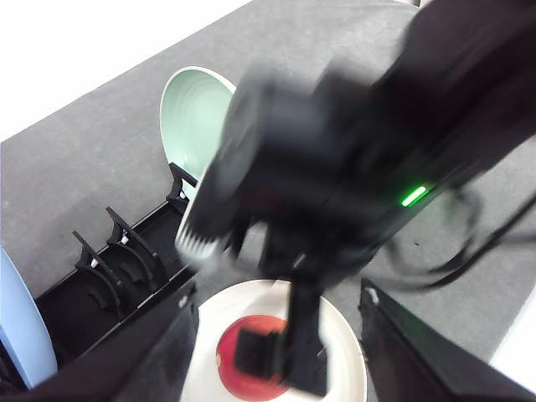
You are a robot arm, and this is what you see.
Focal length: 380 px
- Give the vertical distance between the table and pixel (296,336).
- 0.206 m
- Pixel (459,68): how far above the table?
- 0.347 m
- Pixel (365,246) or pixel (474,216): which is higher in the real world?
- pixel (365,246)
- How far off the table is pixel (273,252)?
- 0.253 m
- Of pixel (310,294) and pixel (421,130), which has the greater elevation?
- pixel (421,130)
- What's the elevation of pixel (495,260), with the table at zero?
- 0.000 m
